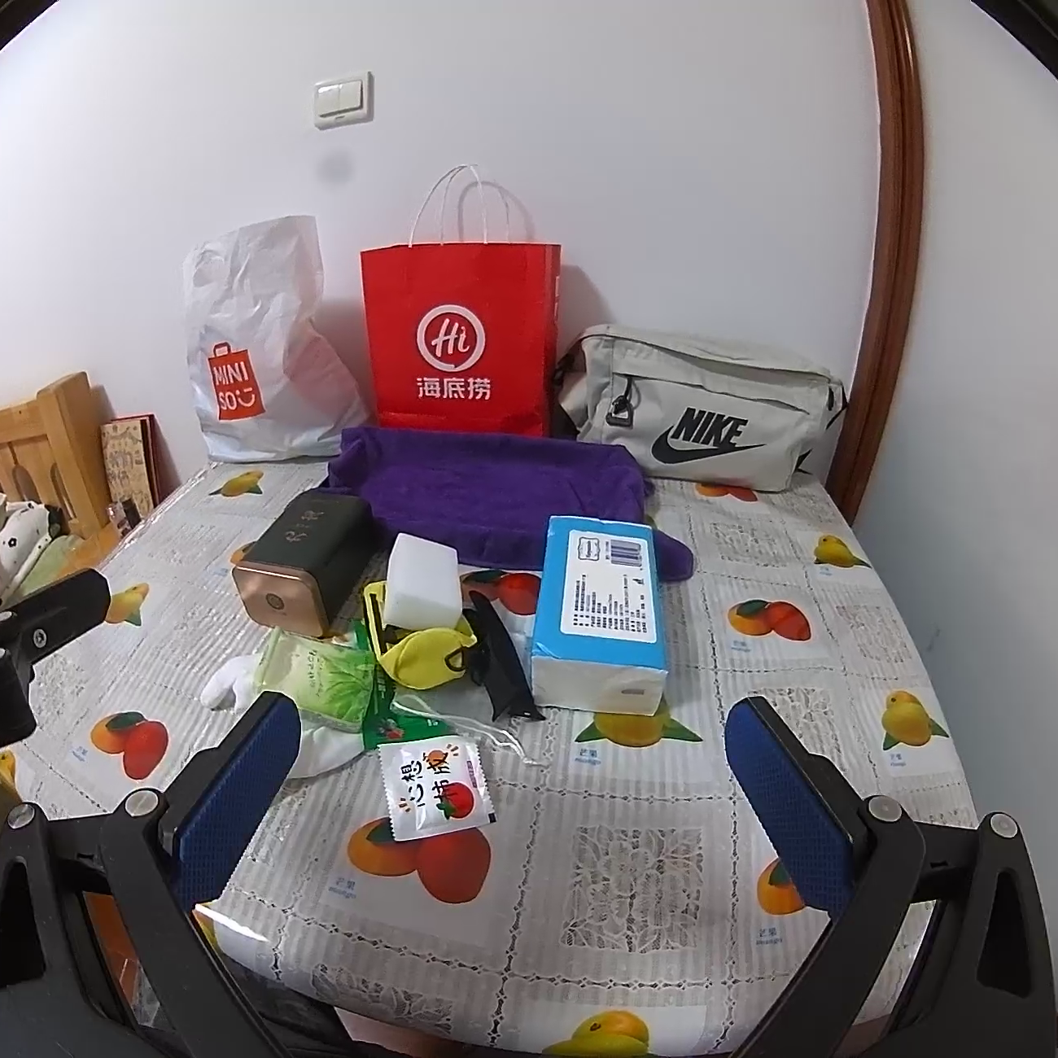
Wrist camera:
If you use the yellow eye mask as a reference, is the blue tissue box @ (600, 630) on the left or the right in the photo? right
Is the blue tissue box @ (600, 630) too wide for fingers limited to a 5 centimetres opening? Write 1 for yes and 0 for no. 1
